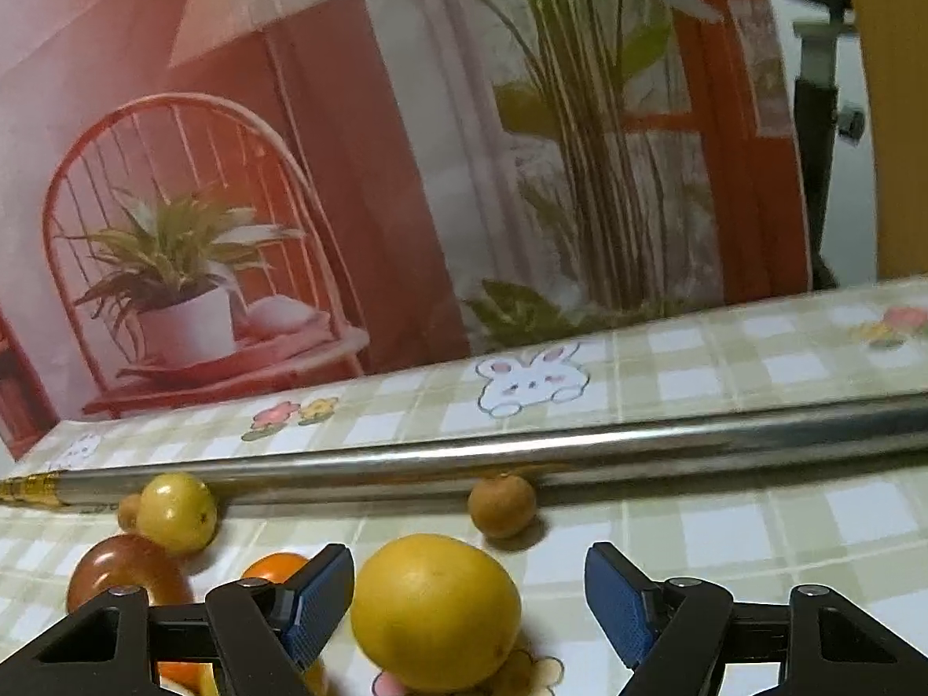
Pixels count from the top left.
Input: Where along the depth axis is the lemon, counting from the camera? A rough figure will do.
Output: The camera is 18 cm from the lemon.
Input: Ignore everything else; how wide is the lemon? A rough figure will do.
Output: Around 6 cm, I'd say.
